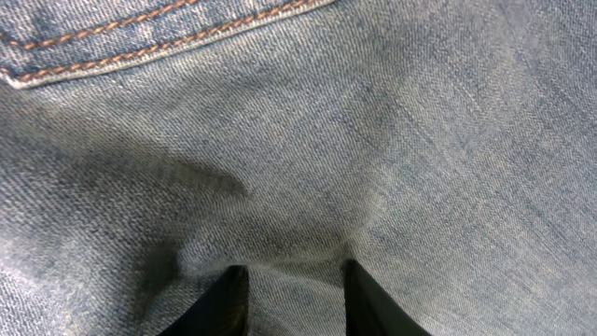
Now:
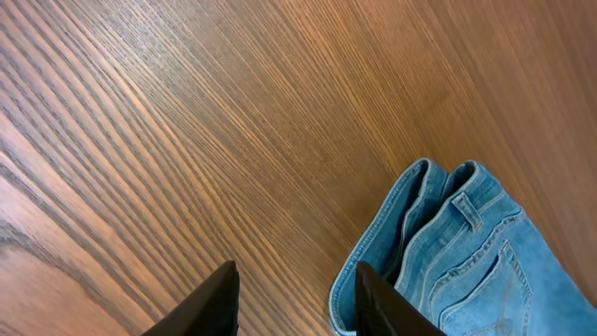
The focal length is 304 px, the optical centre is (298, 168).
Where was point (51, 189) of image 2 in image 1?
out of view
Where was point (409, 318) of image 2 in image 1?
on the gripper
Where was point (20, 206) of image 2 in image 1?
out of view
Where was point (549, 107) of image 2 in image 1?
out of view
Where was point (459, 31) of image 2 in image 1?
out of view
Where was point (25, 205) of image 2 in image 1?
out of view
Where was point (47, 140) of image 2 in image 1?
out of view
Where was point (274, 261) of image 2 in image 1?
out of view
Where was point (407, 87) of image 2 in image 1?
out of view
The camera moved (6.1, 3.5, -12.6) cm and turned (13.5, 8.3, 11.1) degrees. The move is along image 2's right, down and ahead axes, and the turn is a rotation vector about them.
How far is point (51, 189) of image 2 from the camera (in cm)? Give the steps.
In image 1: out of view, so can't triangulate
Depth by eye ≈ 18.4 cm
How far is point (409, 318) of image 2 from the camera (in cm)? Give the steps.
In image 1: it moves with the camera, so can't triangulate
Depth by eye ≈ 6.1 cm
